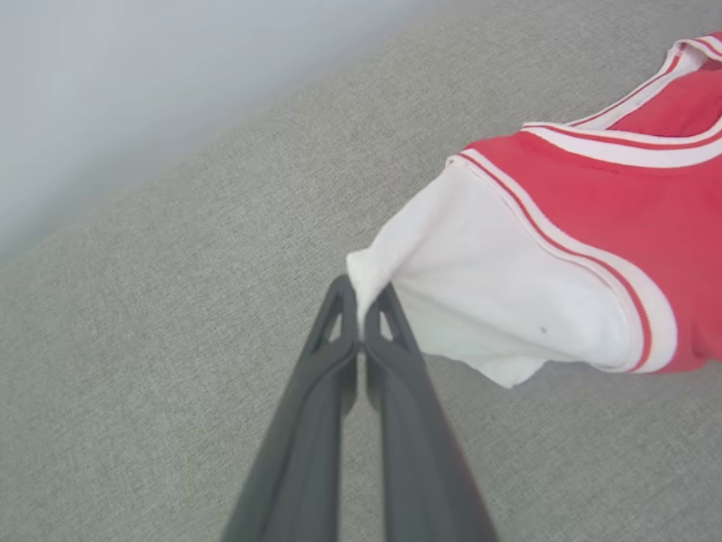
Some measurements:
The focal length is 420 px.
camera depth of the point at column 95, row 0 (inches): 12.7
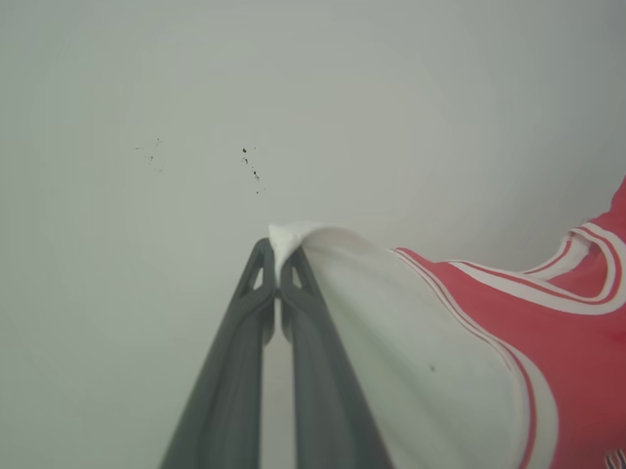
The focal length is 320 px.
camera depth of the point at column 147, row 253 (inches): 17.0
